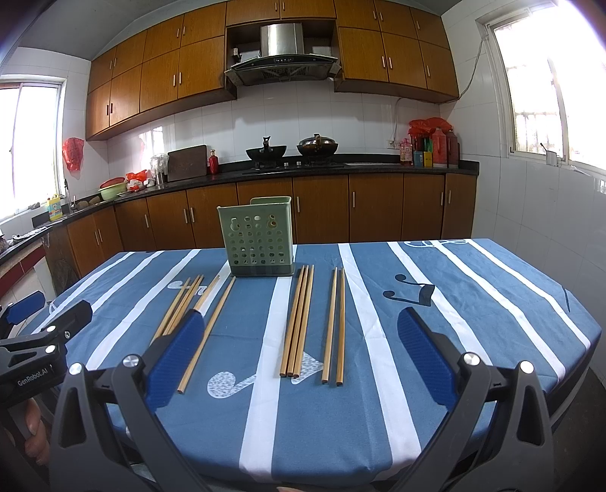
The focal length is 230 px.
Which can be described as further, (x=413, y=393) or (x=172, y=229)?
(x=172, y=229)

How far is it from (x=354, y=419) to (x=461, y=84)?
94.72 inches

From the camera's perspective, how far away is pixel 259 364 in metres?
0.243

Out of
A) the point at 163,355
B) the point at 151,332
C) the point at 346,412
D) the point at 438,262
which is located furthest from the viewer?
the point at 438,262

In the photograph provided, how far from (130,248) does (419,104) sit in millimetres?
2984

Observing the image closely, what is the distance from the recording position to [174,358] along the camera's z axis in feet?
0.247

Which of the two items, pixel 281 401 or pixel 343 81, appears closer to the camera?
pixel 281 401

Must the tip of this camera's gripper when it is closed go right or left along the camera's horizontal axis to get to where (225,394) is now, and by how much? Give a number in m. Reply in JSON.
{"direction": "left", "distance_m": 0.081}

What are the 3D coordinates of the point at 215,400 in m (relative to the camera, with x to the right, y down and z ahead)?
(-0.090, 0.160, 0.191)

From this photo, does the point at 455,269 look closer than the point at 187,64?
Yes

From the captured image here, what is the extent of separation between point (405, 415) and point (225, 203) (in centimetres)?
155.8

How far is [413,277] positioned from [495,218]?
1.625 m

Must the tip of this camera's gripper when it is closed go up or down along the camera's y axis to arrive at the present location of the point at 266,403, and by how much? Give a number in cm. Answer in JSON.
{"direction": "down", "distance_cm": 12.0}

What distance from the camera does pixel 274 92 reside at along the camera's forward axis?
173.3 centimetres

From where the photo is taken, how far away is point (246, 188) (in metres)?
1.486

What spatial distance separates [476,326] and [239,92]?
7.397 feet

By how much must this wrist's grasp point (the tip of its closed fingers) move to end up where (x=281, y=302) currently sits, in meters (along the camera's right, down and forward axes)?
(-0.033, 0.052, 0.230)

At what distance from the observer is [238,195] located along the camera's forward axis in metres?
1.499

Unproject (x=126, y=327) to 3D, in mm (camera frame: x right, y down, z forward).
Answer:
(-289, 133, 286)

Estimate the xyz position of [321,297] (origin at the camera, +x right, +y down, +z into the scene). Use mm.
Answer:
(32, 82, 370)

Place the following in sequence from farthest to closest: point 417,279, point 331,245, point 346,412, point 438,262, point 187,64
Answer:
1. point 187,64
2. point 331,245
3. point 438,262
4. point 417,279
5. point 346,412

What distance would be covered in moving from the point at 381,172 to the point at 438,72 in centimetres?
120.7

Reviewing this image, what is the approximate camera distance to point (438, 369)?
67 millimetres

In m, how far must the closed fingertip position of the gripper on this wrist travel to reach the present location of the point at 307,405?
0.133

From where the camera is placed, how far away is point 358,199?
1.546m

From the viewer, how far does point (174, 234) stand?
1572 mm

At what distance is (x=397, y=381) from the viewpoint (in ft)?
0.669
